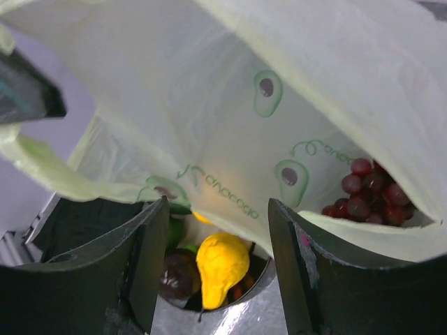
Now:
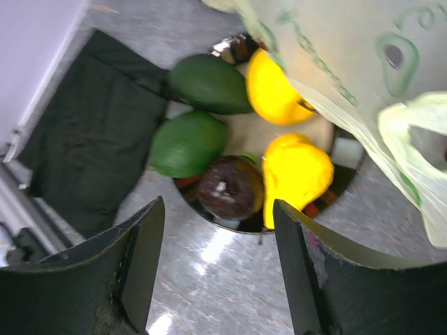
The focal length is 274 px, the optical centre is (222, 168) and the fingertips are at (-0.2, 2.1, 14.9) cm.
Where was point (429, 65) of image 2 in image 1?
[316, 181]
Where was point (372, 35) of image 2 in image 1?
[270, 163]
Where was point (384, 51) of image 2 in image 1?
[281, 174]
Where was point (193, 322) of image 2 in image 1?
out of view
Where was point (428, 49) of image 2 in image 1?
[314, 169]
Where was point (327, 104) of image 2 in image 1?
[231, 223]
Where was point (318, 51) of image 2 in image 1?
[222, 183]
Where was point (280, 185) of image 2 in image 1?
[208, 275]
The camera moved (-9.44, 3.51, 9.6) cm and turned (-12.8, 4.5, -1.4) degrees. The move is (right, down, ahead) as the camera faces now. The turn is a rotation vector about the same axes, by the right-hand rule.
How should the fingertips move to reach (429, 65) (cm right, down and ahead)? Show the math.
Same point in image 1: (316, 181)
Lens distortion: small
Corrected for the turn = (316, 181) rotated by (12.8, -4.5, 1.4) degrees = (294, 122)
Shift in x = 294 − 429 = -135 px
Pixels from centre = 294 − 222 = 72 px
Depth = (focal length × move right − pixels from centre × move ahead) ÷ shift = (274 × (-9.44) − 72 × 9.6) ÷ (-135) = (-2586.56 − 691.2) ÷ (-135) = -3277.76 ÷ (-135) = 24.3 cm
Right of the camera ≈ 18.6 cm
Down from the camera ≈ -9.2 cm
Offset = (right, down, depth) − fingertips = (18.6, -9.2, 24.3) − (-0.2, 2.1, 14.9) = (18.8, -11.3, 9.4) cm
Would the fingertips close on that exact spot? no
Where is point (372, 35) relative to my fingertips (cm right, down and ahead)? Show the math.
Same point in image 1: (270, 163)
Lens distortion: small
Corrected for the turn = (270, 163) rotated by (12.8, -4.5, 1.4) degrees = (250, 102)
Shift in x = 250 − 372 = -122 px
Pixels from centre = 250 − 222 = 28 px
Depth = (focal length × move right − pixels from centre × move ahead) ÷ shift = (274 × (-9.44) − 28 × 9.6) ÷ (-122) = (-2586.56 − 268.8) ÷ (-122) = -2855.36 ÷ (-122) = 23.4 cm
Right of the camera ≈ 13.0 cm
Down from the camera ≈ -11.5 cm
Offset = (right, down, depth) − fingertips = (13.0, -11.5, 23.4) − (-0.2, 2.1, 14.9) = (13.2, -13.6, 8.5) cm
Would the fingertips close on that exact spot? no
